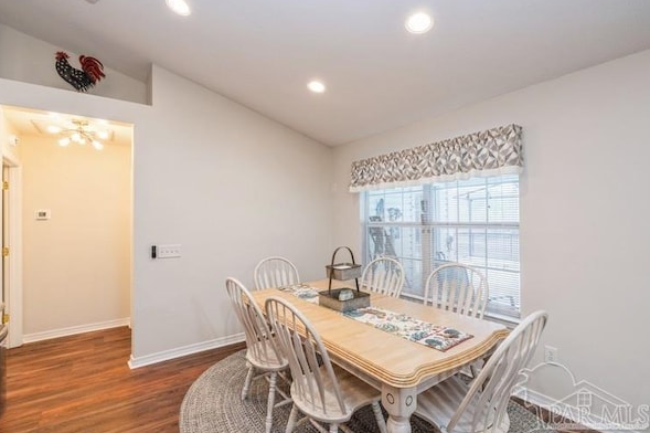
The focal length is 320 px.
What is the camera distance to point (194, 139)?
3322 mm

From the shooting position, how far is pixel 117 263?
13.2ft

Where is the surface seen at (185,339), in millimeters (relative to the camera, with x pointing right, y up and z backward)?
(-1452, -1284, -3210)

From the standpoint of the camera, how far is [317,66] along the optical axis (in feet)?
8.73

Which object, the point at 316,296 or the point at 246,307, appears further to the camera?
the point at 316,296

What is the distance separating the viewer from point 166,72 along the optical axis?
3.16m

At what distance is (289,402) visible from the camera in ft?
7.42

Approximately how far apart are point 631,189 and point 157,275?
376 cm

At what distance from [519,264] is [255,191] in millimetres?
2749

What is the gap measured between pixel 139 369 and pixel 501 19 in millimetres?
3884

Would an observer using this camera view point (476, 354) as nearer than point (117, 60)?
Yes

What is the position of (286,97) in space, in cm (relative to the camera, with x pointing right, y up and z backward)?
(-41, 122, -328)

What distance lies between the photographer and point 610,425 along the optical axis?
2.03m

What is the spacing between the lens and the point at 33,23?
271cm

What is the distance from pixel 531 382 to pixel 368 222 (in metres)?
2.23

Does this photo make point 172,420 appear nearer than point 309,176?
Yes

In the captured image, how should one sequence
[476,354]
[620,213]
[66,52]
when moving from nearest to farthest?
1. [476,354]
2. [620,213]
3. [66,52]

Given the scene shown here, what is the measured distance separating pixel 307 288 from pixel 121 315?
2861 mm

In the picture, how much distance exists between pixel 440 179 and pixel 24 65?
3963 millimetres

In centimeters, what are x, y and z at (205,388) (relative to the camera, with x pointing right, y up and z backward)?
(-98, -142, -254)

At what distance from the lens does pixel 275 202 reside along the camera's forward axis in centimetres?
392

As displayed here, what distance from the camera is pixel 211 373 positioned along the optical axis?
109 inches

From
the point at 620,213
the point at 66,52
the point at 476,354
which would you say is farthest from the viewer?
the point at 66,52
